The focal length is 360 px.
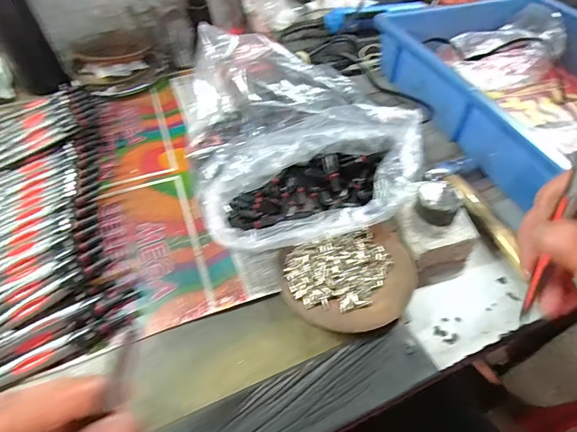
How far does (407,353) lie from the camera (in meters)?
0.264

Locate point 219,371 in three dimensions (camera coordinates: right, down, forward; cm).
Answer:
(-5.2, 11.7, 26.8)

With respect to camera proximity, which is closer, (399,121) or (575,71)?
(399,121)

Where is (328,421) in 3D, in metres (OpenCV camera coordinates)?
(0.027, 0.139, 0.242)

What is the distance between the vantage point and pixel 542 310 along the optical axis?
0.200m

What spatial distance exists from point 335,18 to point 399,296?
17.79 inches

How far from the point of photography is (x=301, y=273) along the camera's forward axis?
304mm

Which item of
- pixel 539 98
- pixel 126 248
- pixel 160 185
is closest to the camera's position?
pixel 126 248

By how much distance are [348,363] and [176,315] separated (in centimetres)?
14.3

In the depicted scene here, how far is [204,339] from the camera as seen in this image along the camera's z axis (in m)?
0.282

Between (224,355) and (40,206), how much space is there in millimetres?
235

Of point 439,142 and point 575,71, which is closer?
point 439,142

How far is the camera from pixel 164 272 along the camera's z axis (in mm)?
324

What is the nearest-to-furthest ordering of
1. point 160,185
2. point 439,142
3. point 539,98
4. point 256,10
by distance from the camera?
point 160,185, point 439,142, point 539,98, point 256,10

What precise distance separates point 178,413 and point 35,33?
52.8cm

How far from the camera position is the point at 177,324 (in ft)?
0.946

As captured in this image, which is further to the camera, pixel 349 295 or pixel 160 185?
pixel 160 185

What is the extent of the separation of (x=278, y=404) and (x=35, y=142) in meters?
0.384

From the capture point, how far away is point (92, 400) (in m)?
0.132

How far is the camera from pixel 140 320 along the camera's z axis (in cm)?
29.0

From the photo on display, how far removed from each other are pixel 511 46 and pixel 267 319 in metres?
0.583

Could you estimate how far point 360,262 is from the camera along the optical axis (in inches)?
12.51

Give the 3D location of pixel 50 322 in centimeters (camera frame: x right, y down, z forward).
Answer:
(-18.9, 8.5, 28.4)
